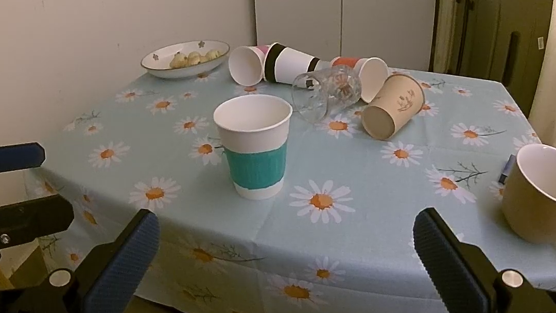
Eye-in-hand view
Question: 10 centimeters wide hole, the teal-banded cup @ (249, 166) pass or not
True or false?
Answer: True.

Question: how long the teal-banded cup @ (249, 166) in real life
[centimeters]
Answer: Approximately 10.8 centimeters.

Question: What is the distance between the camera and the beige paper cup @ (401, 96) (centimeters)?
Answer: Roughly 40.5 centimeters.

